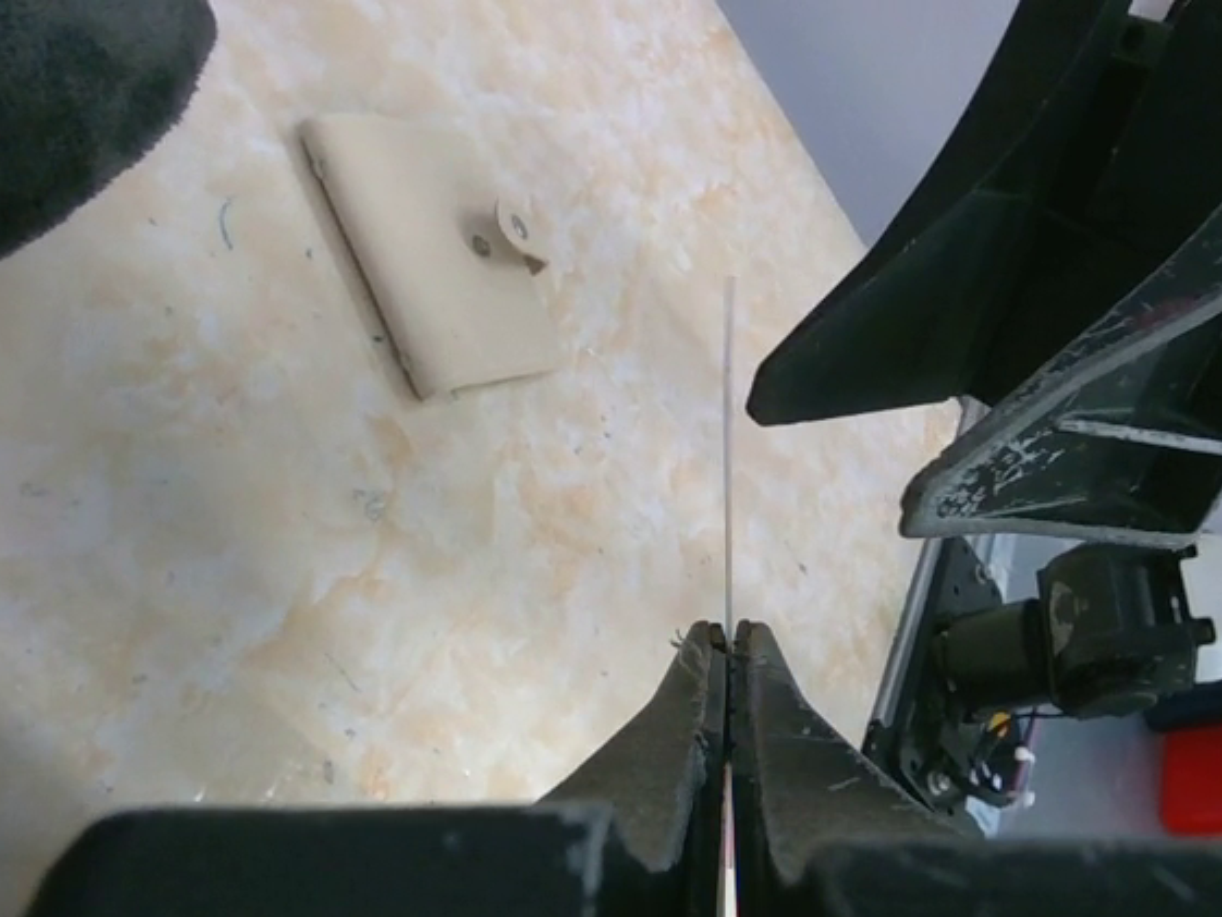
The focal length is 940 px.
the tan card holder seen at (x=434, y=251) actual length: 4 inches
